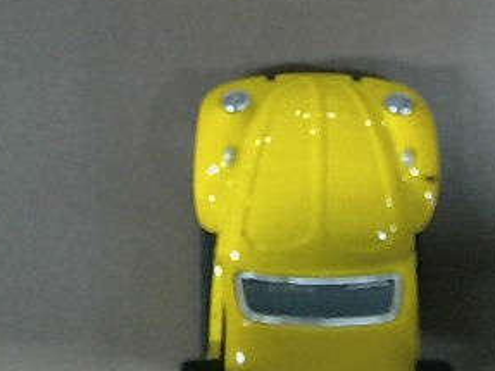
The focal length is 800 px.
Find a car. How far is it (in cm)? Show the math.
Location: (316, 171)
Edges: (209, 298), (416, 298)
Span in pixels = 416 − 209 = 207 px
True span ≈ 3.9 cm
Distance from the camera = focal length × true span ÷ span in pixels = 800 × 3.9 ÷ 207 = 15.1 cm
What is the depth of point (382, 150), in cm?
14.9
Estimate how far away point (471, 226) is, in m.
0.18
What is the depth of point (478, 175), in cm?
17.6
